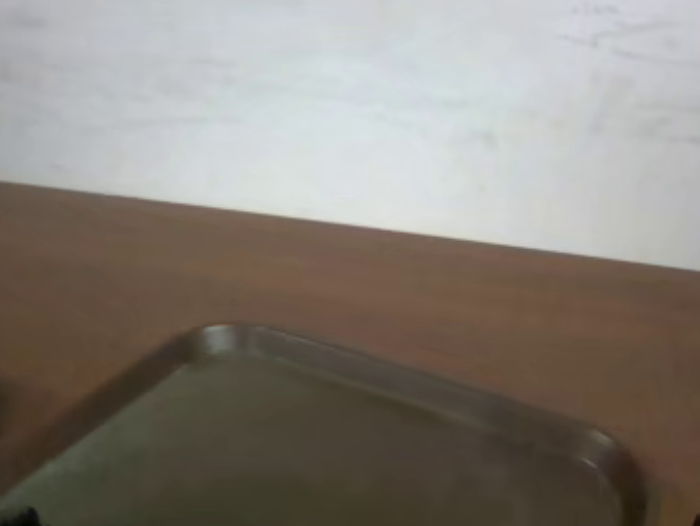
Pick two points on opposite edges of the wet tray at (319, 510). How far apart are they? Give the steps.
Actual size ≈ 31.9 cm
Opposite edges: (5, 499), (649, 499)
Apparent size = 649 - 5 = 644 px
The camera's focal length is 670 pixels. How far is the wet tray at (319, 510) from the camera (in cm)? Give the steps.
Distance from the camera = focal length × actual size / apparent size = 670 × 31.9 / 644 = 33.2 cm
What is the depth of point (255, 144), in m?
0.654
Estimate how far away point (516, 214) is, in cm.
61.2
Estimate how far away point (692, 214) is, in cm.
56.7
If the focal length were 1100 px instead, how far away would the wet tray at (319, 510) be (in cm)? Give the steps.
Distance from the camera = focal length × actual size / apparent size = 1100 × 31.9 / 644 = 54.5 cm
